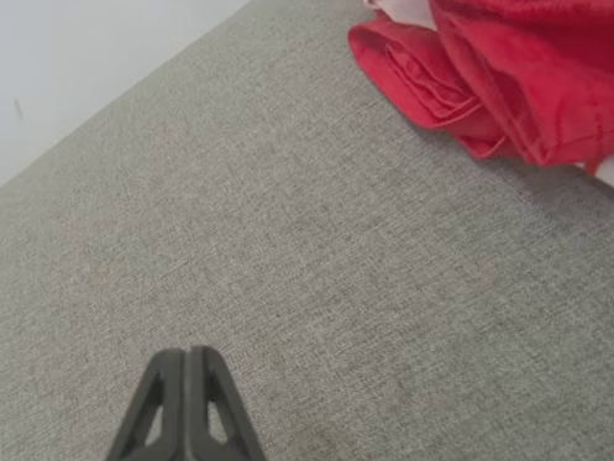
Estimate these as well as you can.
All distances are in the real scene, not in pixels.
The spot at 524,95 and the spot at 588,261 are 4.4 cm apart.
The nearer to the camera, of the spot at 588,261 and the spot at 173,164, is the spot at 588,261.
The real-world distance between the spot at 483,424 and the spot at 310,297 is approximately 6.3 cm.
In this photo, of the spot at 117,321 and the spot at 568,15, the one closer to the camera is the spot at 568,15.
